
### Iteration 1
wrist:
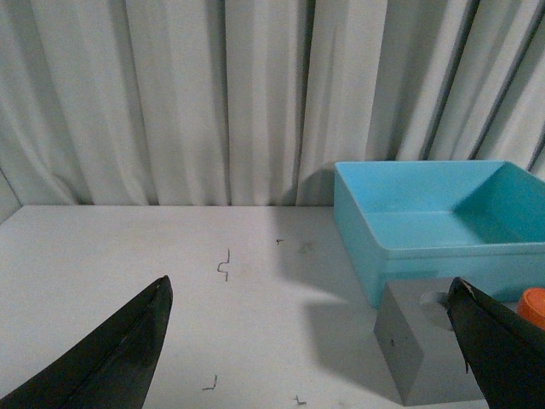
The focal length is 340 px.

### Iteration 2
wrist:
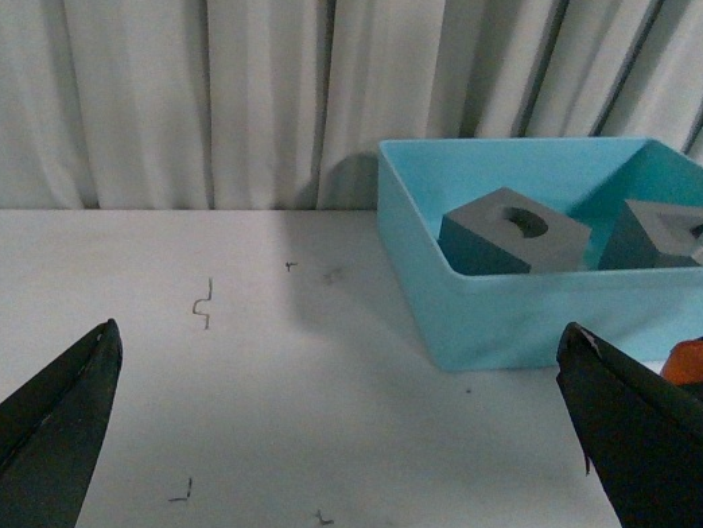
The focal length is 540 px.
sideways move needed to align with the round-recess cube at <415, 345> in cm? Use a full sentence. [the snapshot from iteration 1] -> I need to move sideways to line up with the round-recess cube at <415, 345>, and the move is 11.7 cm to the right.
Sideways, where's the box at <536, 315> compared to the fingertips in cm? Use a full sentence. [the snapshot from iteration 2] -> Lining my fingers up with the box at <536, 315> takes a sideways move of 17.9 cm to the right.
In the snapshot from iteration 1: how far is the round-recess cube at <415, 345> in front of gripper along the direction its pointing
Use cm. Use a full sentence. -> Along the gripper's pointing direction, the round-recess cube at <415, 345> lies ahead of the fingertips by 11.8 cm.
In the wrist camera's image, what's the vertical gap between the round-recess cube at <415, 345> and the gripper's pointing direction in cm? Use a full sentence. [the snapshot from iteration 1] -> The TCP, moving up or down in the tool frame to center on the round-recess cube at <415, 345>, needs to go 18.1 cm down.
